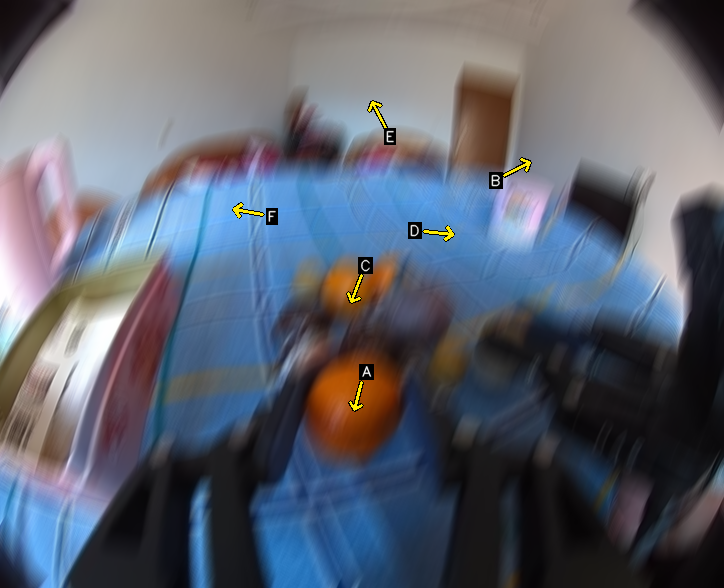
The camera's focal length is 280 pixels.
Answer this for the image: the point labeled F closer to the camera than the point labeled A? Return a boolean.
False

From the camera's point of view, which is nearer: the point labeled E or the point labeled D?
point labeled D

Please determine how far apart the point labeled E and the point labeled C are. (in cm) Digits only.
439.4

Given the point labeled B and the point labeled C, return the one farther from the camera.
point labeled B

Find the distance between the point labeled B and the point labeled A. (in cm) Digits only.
417.6

